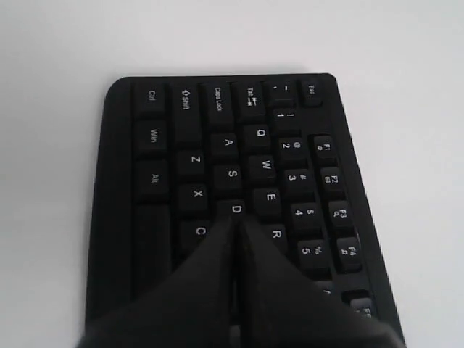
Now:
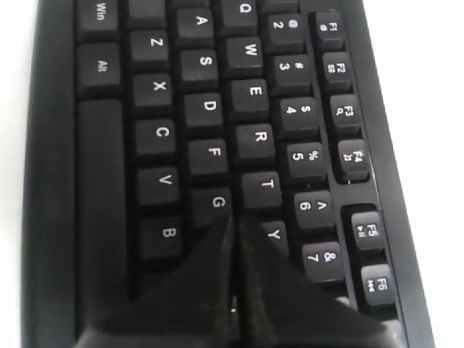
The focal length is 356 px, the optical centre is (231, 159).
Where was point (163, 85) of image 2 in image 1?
[200, 193]
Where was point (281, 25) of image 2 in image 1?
[288, 146]
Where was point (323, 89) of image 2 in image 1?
[322, 196]
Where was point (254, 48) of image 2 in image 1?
[269, 164]
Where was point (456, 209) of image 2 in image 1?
[431, 291]
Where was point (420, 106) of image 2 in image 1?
[397, 204]
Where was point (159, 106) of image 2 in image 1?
[198, 210]
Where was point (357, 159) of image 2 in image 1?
[351, 252]
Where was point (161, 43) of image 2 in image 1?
[199, 160]
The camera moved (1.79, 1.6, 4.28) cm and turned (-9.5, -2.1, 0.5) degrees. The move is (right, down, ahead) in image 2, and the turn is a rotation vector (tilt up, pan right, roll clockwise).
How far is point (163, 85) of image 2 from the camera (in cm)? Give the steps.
Match in image 1: (200, 193)
Lens distortion: small
Corrected for the turn = (200, 193) rotated by (9.5, 2.1, -0.5) degrees = (213, 134)
Parallax in x = 213 − 163 = 50 px
Pixels from centre = 213 − 231 = -18 px
Depth = (focal length × move right − pixels from centre × move ahead) / parallax = (356 × 1.79 − (-18) × 4.28) / 50 = (637.24 − (-77.04)) / 50 = 714.28 / 50 = 14.3 cm
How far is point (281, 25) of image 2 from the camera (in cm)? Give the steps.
Match in image 1: (288, 146)
Lens distortion: small
Corrected for the turn = (288, 146) rotated by (9.5, 2.1, -0.5) degrees = (302, 85)
Parallax in y = 85 − 25 = 60 px
Pixels from centre = 85 − 159 = -74 px
Depth = (focal length × move down − pixels from centre × move ahead) / parallax = (356 × 1.6 − (-74) × 4.28) / 60 = (569.6 − (-316.72)) / 60 = 886.32 / 60 = 14.8 cm
